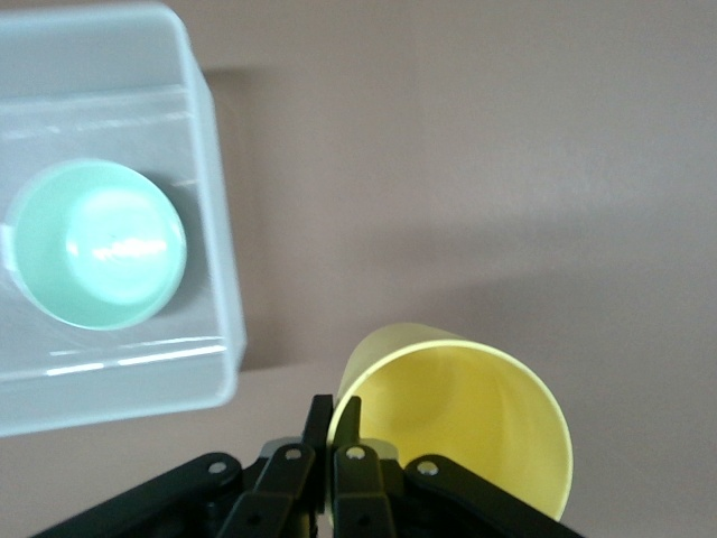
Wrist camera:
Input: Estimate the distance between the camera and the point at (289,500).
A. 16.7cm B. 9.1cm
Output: B
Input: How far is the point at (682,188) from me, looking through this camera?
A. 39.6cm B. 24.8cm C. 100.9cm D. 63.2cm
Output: A
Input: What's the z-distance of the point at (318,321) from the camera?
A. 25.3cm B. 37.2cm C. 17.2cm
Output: B
